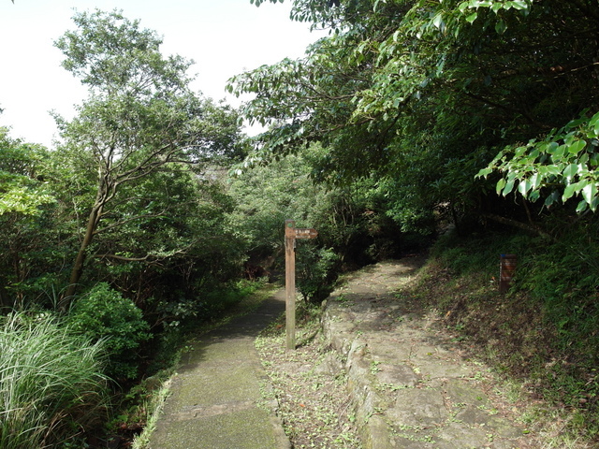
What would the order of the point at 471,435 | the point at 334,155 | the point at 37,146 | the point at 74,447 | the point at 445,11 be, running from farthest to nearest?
the point at 37,146
the point at 334,155
the point at 74,447
the point at 471,435
the point at 445,11

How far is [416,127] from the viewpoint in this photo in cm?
528

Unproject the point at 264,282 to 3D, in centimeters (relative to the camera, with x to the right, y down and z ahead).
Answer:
(-150, 249, 1520)

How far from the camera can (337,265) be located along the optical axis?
1052 cm

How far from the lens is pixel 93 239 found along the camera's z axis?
6.80 meters

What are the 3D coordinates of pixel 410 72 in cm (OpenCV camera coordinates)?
(99, -136, 319)

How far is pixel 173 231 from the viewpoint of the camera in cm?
746

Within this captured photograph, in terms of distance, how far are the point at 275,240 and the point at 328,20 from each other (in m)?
5.14

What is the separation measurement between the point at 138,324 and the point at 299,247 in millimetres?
3837

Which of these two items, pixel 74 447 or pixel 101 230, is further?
pixel 101 230

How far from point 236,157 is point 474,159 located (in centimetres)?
445

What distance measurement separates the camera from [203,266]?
9.46 m

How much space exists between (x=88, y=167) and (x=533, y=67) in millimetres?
6843

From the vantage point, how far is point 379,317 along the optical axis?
6059 millimetres

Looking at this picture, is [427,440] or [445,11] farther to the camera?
[427,440]

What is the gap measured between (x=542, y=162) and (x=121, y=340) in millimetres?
5681

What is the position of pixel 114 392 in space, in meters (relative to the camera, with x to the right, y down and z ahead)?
(-2.80, 2.54, 5.40)

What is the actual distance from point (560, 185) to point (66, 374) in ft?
15.7

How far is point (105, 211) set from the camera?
22.0ft

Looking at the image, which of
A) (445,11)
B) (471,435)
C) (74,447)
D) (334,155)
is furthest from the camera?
(334,155)

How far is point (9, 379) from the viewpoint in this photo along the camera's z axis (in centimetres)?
318

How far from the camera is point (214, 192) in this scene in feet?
27.2
